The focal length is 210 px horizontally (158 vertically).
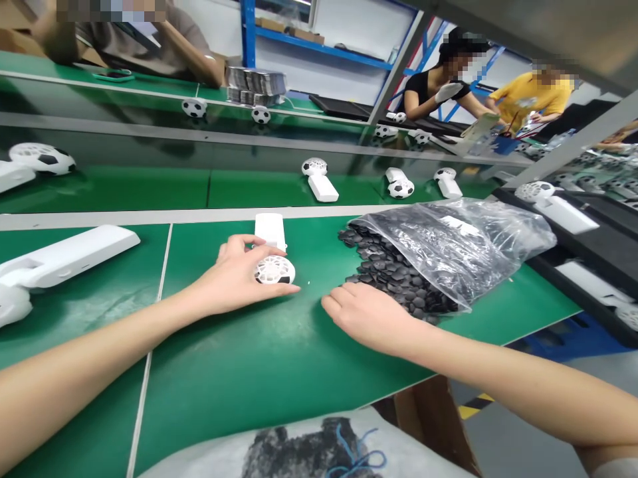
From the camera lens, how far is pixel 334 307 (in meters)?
0.235

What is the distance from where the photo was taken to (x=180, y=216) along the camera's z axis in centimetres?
35.2

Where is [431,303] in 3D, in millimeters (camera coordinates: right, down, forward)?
(168, 129, 309)

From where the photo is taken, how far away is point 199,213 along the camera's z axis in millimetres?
370

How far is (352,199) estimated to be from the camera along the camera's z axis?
1390 mm

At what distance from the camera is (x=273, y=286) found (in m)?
0.238

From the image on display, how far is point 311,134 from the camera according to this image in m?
1.117

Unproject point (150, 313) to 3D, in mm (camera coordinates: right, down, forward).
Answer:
(-144, 85, 182)

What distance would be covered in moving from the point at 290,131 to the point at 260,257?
115.4 cm

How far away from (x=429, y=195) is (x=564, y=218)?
1.095 feet

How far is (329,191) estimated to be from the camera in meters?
0.455

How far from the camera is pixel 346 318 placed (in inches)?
8.51

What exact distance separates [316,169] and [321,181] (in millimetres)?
52

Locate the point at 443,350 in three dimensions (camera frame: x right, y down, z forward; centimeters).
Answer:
(11.6, 13.9, 19.4)

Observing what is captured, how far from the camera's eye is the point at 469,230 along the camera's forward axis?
39.2 cm
